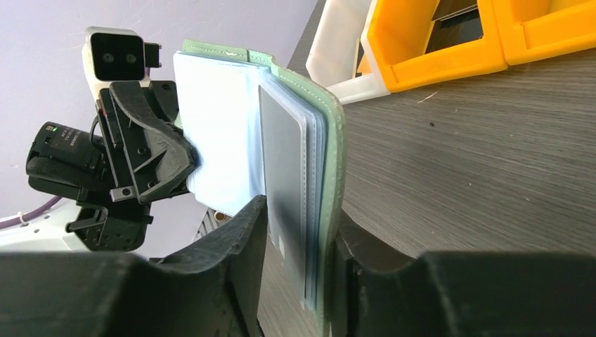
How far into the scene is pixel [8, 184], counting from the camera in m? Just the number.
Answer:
0.604
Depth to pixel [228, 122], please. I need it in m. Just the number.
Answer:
0.164
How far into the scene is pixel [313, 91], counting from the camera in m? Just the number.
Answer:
0.100
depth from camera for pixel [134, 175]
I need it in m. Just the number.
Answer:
0.235
